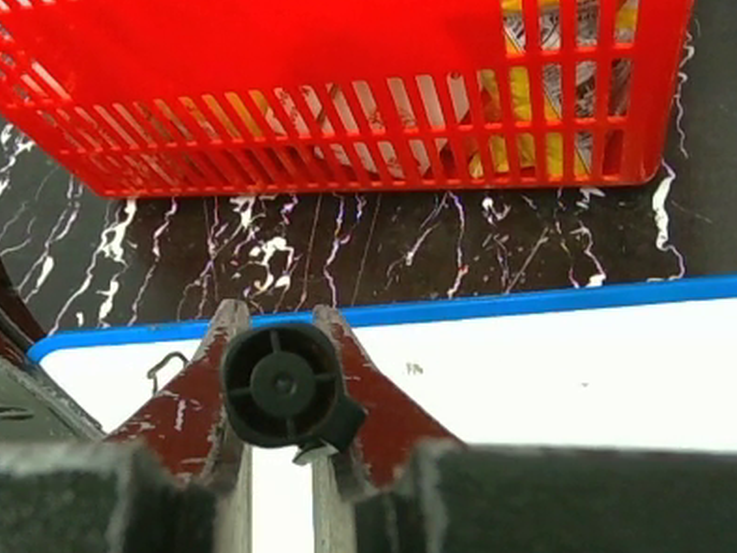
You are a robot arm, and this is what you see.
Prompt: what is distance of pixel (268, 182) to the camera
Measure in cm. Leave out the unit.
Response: 46.8

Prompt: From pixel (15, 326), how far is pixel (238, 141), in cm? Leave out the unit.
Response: 20.3

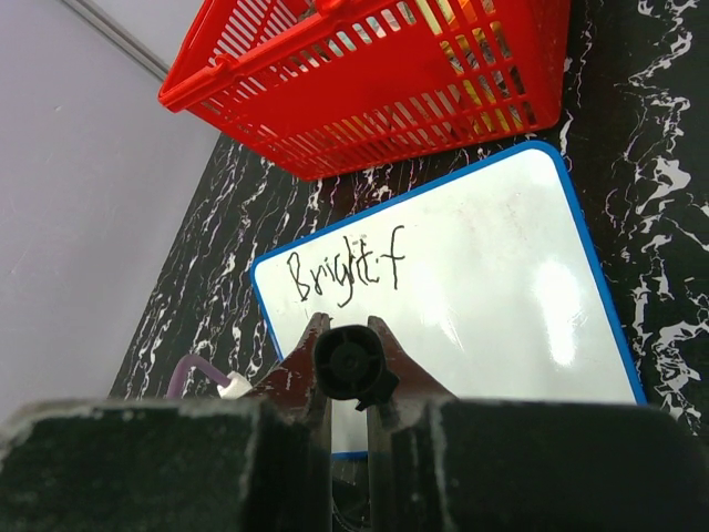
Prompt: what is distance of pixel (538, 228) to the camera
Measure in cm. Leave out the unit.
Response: 28.3

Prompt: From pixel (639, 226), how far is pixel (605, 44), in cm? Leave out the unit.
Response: 23.0

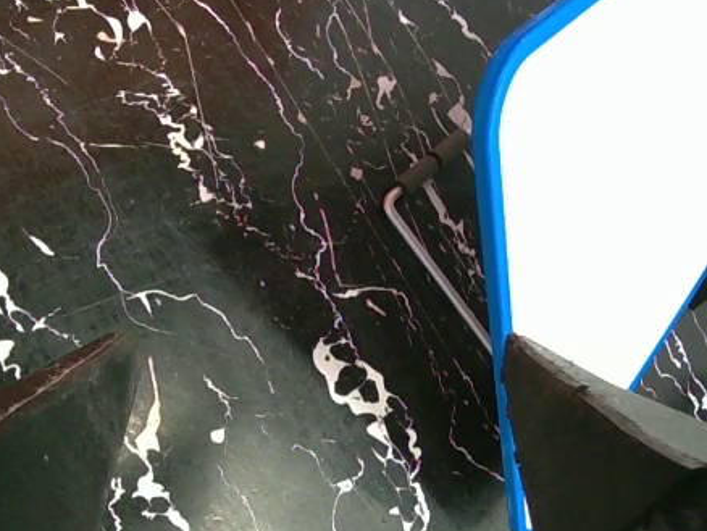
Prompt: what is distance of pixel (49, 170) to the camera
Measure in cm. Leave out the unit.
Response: 22.9

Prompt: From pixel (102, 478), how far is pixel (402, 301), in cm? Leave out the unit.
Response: 18.4

